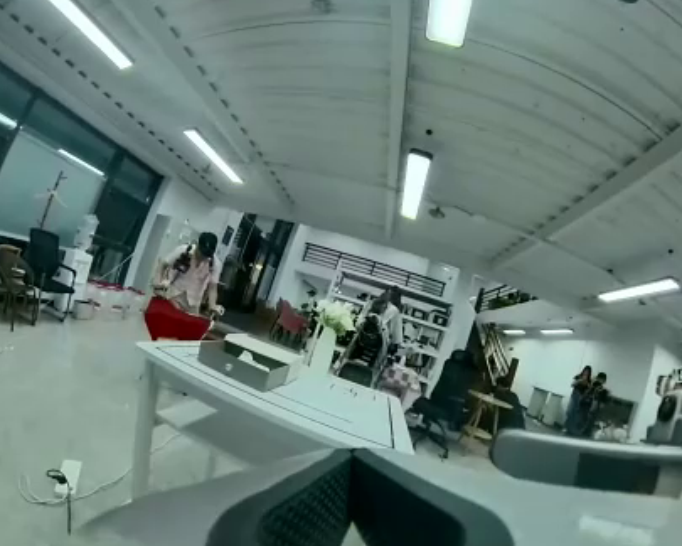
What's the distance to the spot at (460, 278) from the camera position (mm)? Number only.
3865
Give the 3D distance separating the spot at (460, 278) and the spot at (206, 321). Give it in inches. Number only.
142.0
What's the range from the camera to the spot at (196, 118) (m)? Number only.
2.701
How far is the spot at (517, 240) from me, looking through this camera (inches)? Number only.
118.2
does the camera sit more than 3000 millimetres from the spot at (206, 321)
No
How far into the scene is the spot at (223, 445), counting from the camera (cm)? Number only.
56.3
